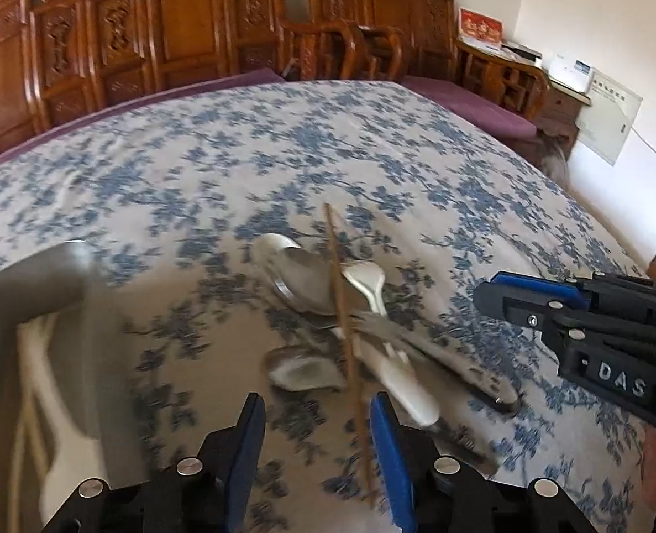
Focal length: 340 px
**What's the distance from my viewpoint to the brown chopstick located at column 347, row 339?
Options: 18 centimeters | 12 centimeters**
18 centimeters

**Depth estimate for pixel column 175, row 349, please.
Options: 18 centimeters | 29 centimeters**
18 centimeters

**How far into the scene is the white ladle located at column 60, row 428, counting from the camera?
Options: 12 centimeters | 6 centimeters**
12 centimeters

